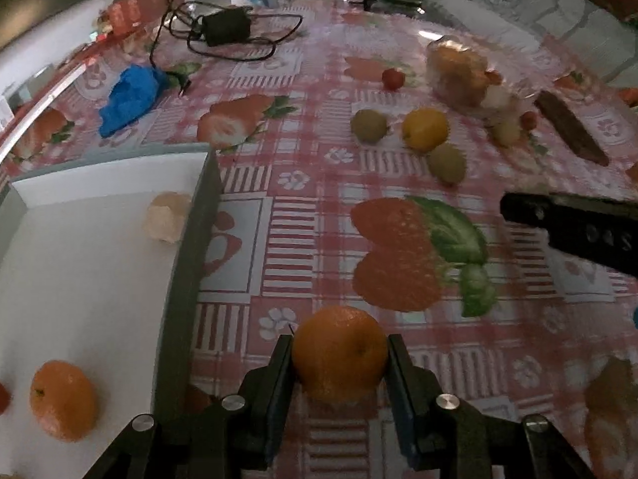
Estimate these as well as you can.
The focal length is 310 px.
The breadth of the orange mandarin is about 3.3cm.
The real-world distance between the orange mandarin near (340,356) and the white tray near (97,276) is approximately 14.6cm.
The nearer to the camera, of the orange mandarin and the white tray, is the orange mandarin.
